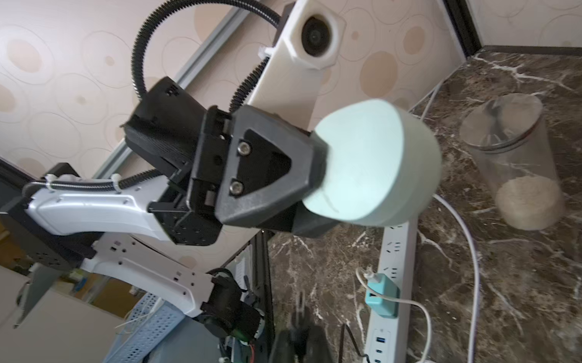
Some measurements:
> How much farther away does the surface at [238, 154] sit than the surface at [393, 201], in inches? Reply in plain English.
Something like 2.8 inches.
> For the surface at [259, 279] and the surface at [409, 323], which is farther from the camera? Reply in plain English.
The surface at [259, 279] lies farther out.
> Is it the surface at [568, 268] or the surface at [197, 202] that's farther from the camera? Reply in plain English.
The surface at [568, 268] is further away.
